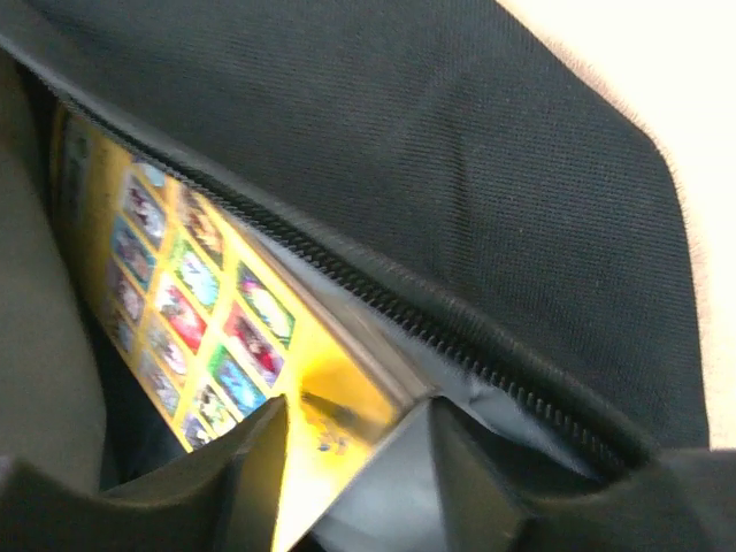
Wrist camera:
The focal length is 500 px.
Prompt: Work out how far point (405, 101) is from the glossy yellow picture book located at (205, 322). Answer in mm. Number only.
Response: 94

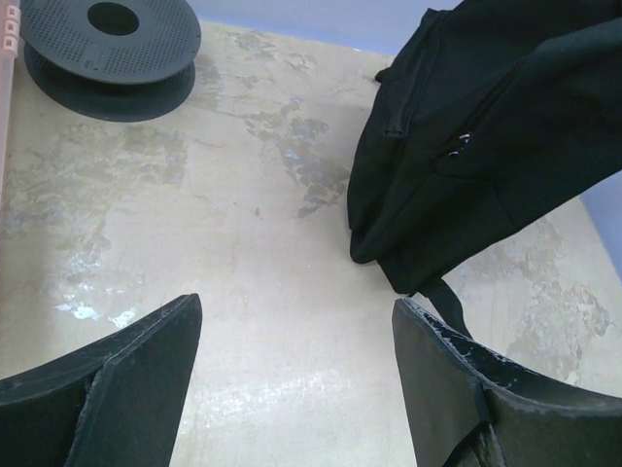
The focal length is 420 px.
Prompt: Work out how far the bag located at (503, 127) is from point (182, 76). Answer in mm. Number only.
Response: 416

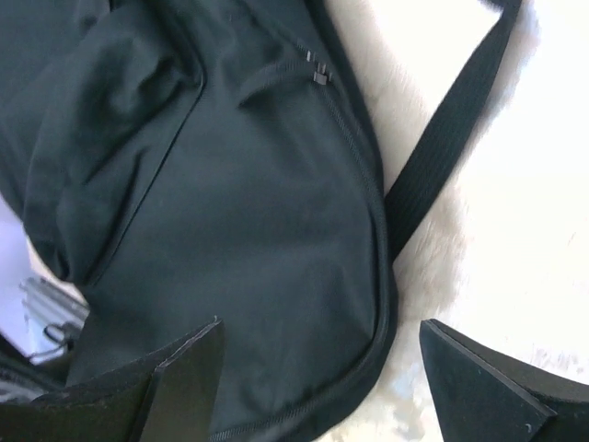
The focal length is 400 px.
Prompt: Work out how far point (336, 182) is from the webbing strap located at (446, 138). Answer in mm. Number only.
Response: 58

